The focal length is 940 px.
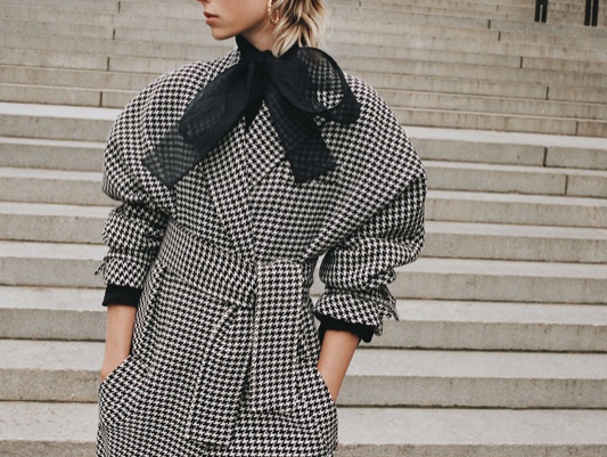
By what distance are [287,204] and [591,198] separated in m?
5.37

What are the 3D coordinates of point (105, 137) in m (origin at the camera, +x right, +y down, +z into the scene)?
(-1.41, -0.65, 6.62)

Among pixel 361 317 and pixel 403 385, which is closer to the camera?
pixel 361 317

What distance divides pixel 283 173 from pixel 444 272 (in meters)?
3.80

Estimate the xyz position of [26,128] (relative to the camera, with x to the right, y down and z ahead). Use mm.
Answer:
(-1948, -705, 6542)

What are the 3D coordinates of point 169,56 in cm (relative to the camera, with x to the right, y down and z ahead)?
(-127, -162, 878)

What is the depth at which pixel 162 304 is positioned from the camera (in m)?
1.87

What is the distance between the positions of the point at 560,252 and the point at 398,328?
4.97 ft

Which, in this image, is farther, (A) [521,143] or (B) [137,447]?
(A) [521,143]

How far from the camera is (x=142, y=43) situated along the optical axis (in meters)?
8.81

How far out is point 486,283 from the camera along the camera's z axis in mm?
5492

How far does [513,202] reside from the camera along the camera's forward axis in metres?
6.33

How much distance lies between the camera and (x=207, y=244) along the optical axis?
6.04ft

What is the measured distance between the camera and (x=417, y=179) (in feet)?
6.18

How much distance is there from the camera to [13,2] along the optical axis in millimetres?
10485

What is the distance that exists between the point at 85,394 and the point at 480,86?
5.67 metres

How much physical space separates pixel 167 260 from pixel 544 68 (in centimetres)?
841

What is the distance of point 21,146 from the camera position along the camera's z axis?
620 cm

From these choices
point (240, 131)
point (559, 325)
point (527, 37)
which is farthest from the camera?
point (527, 37)

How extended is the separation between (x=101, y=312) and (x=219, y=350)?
311 centimetres

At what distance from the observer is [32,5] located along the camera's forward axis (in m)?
10.4

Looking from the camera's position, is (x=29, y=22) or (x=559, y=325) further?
(x=29, y=22)

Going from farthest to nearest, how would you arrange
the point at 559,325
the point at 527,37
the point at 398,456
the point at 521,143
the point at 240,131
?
1. the point at 527,37
2. the point at 521,143
3. the point at 559,325
4. the point at 398,456
5. the point at 240,131
